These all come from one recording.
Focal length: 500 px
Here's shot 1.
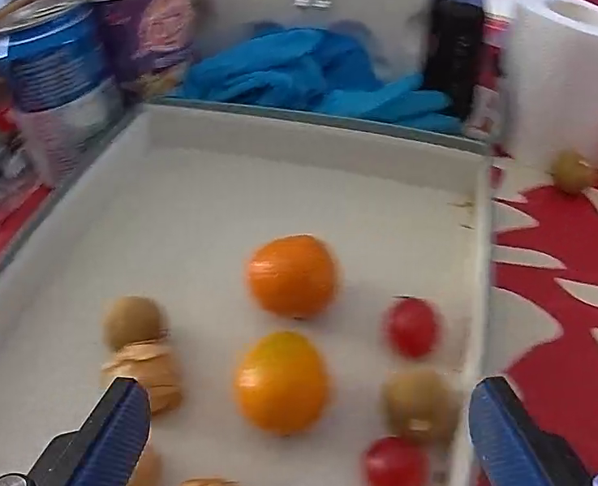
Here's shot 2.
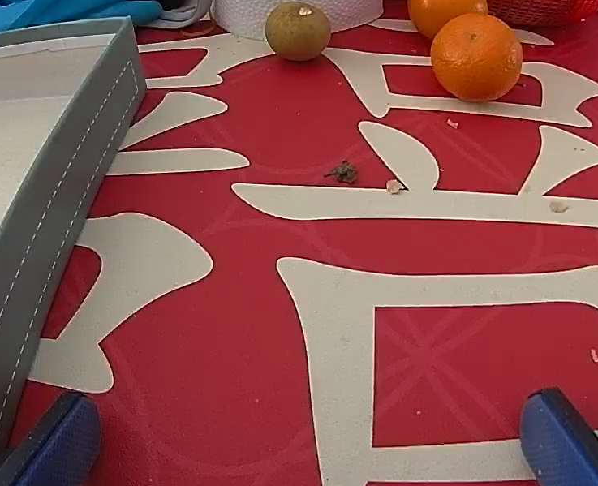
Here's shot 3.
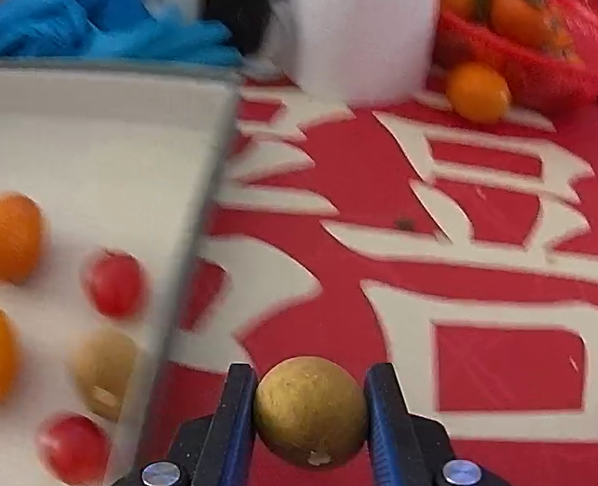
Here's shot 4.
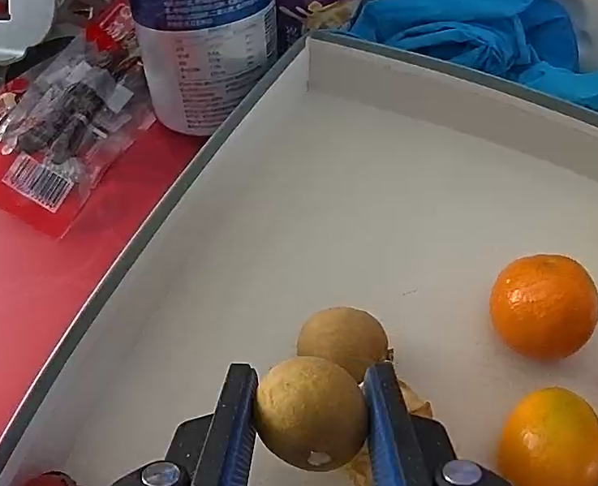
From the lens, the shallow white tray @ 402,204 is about 20.1 cm away.
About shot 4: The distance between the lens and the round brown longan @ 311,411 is 9.8 cm.
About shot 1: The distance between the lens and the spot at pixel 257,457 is 17.0 cm.
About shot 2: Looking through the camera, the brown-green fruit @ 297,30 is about 18.5 cm away.
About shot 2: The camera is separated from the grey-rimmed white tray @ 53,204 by 13.0 cm.
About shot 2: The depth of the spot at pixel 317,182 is 15.9 cm.
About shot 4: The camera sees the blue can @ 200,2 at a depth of 17.4 cm.
